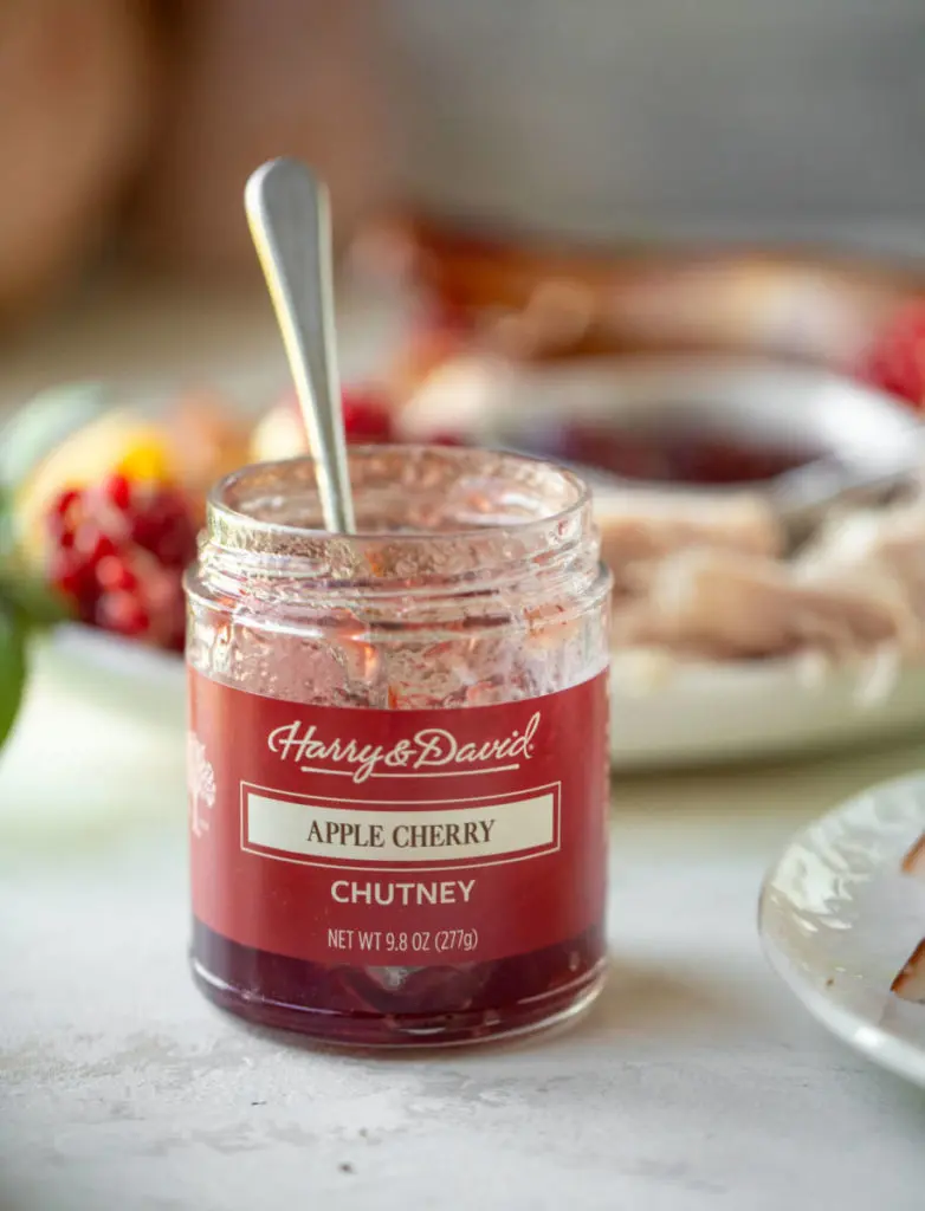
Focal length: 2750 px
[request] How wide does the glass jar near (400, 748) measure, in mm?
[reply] 67mm.
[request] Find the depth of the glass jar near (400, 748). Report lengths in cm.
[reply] 43.8cm.
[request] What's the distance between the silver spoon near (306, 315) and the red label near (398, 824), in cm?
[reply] 8.9cm.
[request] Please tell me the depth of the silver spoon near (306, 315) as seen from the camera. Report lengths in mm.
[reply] 464mm.
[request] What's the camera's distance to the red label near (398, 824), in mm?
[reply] 440mm.
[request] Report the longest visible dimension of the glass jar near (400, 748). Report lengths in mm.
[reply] 97mm.
